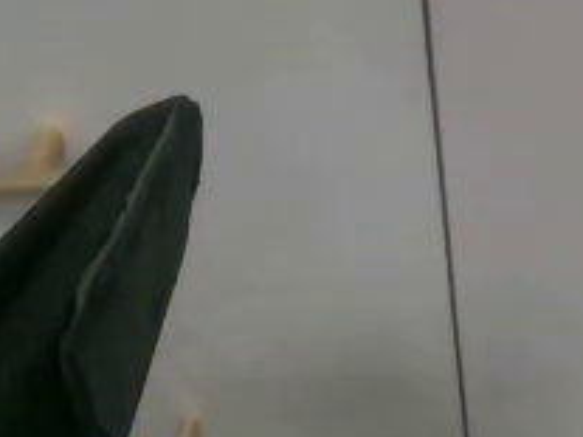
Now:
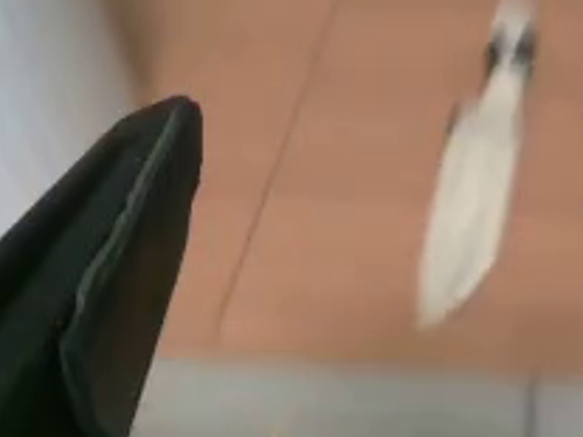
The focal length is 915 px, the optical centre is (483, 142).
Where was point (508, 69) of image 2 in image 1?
out of view
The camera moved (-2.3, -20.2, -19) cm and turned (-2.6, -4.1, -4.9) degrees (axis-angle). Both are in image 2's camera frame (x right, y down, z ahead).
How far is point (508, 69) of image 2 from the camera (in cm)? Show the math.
In image 1: out of view, so can't triangulate
Depth by eye ≈ 54.5 cm
